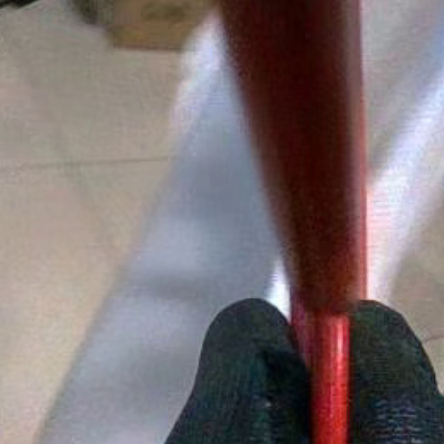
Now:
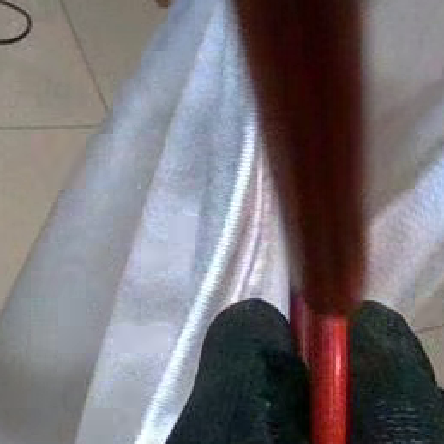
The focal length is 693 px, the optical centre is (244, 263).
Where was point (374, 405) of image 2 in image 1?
on the gripper
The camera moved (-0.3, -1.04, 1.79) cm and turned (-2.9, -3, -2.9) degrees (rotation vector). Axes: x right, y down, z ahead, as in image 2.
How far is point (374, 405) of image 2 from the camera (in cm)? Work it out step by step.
In image 1: it moves with the camera, so can't triangulate
Depth ~ 6.8 cm
